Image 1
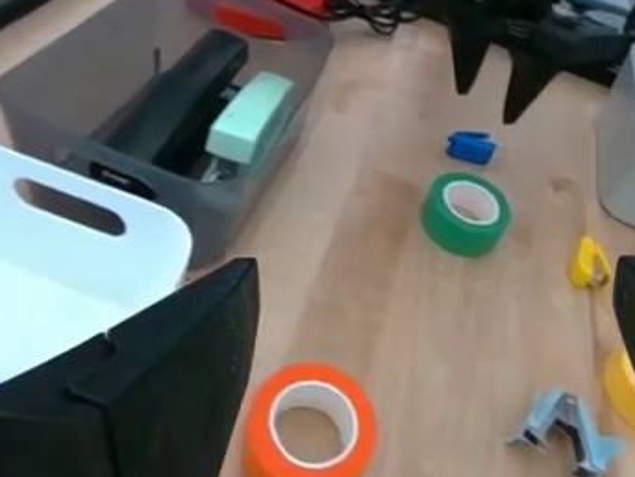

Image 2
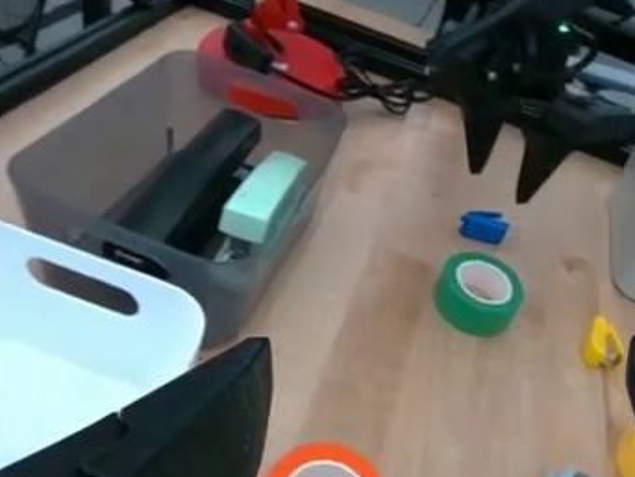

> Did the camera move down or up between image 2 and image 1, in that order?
down
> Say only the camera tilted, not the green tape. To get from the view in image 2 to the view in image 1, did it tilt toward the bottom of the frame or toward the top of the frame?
toward the bottom of the frame
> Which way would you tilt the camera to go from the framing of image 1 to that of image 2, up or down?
up
